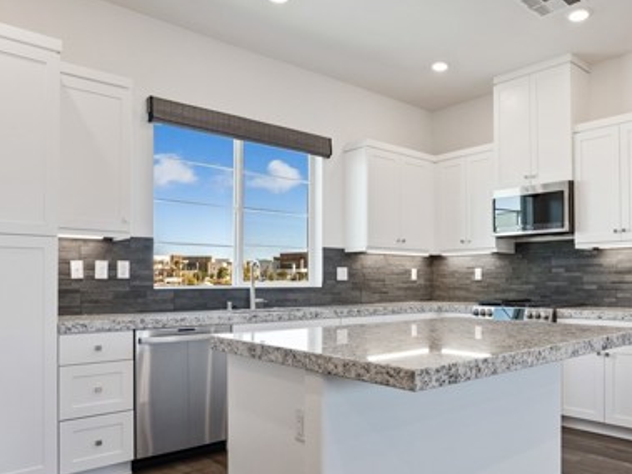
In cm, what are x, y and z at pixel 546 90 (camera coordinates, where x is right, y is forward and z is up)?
(193, 430, 122)

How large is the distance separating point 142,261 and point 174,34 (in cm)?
166

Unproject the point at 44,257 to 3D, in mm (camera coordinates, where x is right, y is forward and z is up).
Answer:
(-1383, 2975, -123)

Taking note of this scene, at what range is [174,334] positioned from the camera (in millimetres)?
3350

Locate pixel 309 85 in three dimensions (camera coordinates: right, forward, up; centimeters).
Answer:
(-3, 483, 131)

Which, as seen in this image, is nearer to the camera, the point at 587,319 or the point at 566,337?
the point at 566,337

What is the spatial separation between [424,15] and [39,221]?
272cm

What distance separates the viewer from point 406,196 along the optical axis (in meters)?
5.05

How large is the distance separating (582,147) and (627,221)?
71 cm

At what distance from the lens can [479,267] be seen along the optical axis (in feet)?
16.9

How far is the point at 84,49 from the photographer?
148 inches

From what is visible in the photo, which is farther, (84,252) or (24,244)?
(84,252)

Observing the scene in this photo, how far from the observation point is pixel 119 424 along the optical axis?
10.2 ft

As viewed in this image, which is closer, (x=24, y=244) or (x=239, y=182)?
(x=24, y=244)

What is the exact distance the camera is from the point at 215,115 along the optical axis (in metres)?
4.18

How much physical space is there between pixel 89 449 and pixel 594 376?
3.30 m

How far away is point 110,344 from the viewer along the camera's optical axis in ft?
10.3

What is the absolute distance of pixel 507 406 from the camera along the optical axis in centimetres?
213

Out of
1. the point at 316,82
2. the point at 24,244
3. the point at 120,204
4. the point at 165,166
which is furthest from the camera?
the point at 316,82

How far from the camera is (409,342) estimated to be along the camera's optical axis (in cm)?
169

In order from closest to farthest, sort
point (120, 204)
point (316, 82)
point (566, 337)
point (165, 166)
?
point (566, 337) → point (120, 204) → point (165, 166) → point (316, 82)

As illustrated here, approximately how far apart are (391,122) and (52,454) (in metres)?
4.05

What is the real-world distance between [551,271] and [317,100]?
8.49 ft
